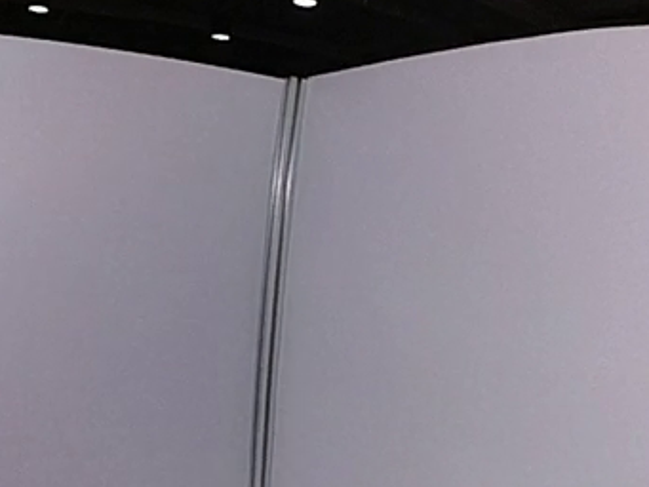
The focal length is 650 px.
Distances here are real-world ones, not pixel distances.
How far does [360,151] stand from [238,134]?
235mm

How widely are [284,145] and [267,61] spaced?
12.753ft

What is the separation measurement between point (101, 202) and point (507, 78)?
2.013ft

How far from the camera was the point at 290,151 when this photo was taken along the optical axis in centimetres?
110.6

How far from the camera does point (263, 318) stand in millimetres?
1127

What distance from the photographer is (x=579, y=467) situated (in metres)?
0.587

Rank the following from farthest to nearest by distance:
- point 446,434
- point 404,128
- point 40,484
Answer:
point 40,484
point 404,128
point 446,434

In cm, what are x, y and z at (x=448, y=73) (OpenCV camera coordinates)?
(15.2, -21.6, 79.0)

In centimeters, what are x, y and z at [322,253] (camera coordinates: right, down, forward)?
(-0.3, 1.6, 101.1)

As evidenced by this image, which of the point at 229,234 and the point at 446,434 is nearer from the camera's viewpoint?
the point at 446,434

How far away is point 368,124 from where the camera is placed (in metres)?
0.930

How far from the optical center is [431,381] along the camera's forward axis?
0.785 meters

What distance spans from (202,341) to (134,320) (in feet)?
0.418

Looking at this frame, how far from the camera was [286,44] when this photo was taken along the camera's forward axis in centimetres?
472.5

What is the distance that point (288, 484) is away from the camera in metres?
1.072

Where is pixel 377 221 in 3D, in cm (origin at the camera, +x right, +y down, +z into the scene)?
(7.4, -3.0, 89.6)

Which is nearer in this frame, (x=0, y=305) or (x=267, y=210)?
(x=0, y=305)

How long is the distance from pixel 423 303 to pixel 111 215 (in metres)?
0.496

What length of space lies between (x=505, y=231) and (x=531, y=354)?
0.140 metres

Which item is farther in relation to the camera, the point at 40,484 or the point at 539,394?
the point at 40,484

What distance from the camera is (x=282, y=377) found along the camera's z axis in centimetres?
110.0

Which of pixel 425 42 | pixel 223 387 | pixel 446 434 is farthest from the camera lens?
pixel 425 42

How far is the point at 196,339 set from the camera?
1067 mm
